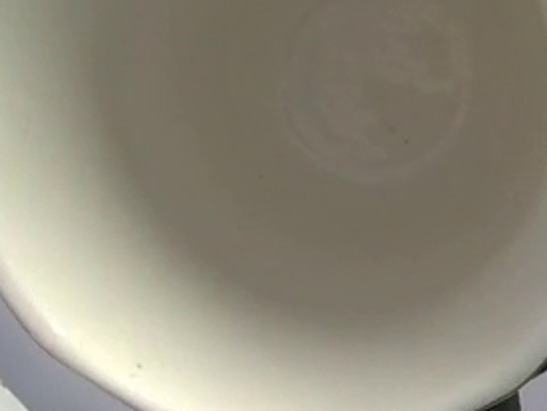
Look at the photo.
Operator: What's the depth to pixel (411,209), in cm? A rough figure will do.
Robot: About 13 centimeters.
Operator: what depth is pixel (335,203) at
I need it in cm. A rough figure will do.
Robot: About 13 centimeters.
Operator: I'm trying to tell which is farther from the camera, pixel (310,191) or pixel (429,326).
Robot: Pixel (310,191).
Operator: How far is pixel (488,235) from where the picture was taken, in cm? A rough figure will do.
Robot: About 11 centimeters.
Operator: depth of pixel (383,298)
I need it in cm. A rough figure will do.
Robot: About 12 centimeters.
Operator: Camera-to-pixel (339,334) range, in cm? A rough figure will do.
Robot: About 12 centimeters.
